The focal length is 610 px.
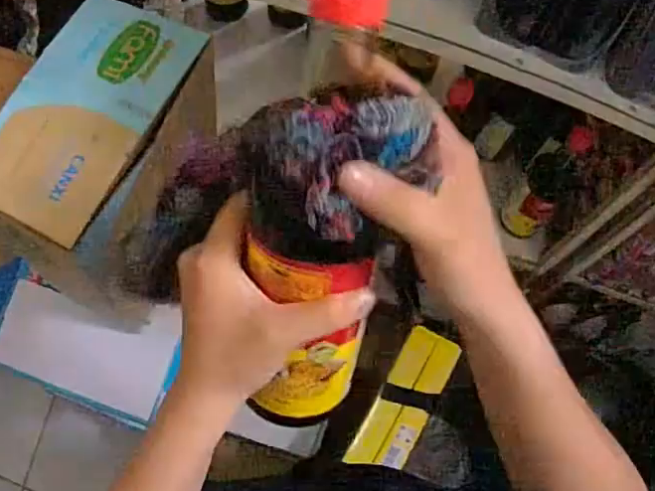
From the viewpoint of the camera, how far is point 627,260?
82.4 centimetres

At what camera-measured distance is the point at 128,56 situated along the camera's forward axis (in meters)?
0.52

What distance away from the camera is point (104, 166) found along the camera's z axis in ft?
1.60

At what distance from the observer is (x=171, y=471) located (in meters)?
0.30

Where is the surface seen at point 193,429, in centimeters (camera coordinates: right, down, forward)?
(-6.6, 9.2, 29.2)

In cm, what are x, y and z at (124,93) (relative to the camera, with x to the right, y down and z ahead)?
(-17.6, -13.6, 50.8)

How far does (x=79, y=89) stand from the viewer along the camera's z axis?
50.3 centimetres

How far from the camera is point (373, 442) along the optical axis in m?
0.81

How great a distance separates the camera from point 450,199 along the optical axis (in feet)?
0.85

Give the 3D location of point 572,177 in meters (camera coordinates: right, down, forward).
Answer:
(0.361, -0.100, 0.847)

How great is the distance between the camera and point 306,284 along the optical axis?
10.90 inches

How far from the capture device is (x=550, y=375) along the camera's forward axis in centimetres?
28.8
